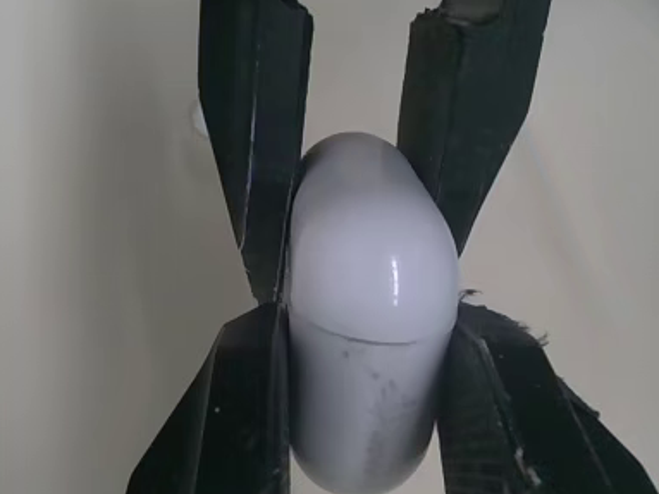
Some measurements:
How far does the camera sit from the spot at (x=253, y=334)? ~7.7cm.
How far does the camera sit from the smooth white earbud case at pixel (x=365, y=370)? ~7.5cm.
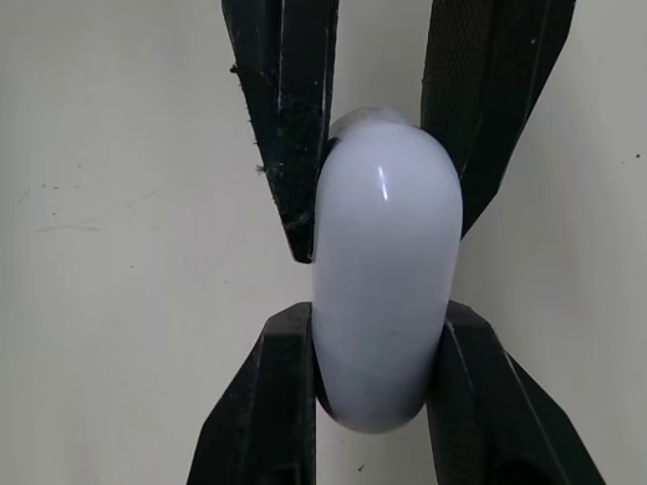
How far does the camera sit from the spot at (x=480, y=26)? ~7.1cm.
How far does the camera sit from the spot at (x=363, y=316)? ~6.9cm.
